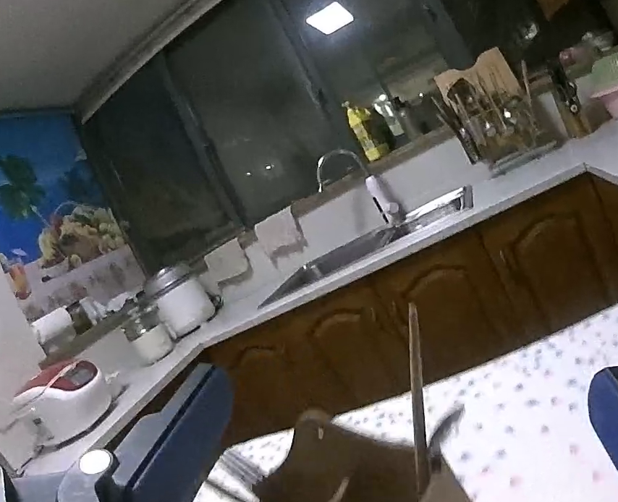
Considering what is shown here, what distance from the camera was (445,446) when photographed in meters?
0.429

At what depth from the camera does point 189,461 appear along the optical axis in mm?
92

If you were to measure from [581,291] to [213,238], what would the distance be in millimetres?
1759

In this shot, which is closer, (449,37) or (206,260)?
(449,37)

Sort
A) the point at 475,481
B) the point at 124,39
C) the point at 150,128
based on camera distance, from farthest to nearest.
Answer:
the point at 150,128 > the point at 124,39 > the point at 475,481

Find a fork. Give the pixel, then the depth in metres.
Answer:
[237,471], 0.298 metres

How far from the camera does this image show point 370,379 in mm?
1411

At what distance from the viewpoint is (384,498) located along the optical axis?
0.838 feet

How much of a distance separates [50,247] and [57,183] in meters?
0.382

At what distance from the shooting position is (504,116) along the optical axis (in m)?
1.345

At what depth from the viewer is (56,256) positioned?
1.939 meters

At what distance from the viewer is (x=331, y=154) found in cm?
179.8

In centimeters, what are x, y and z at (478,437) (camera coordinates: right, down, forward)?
(16.8, 19.7, 41.0)

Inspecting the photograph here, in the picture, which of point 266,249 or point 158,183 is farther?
point 158,183

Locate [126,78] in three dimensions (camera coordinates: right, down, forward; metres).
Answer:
(-1.065, -0.931, 2.223)

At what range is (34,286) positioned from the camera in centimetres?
176.1

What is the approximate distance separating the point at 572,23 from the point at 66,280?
254.5cm

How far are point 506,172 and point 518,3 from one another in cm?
79.3
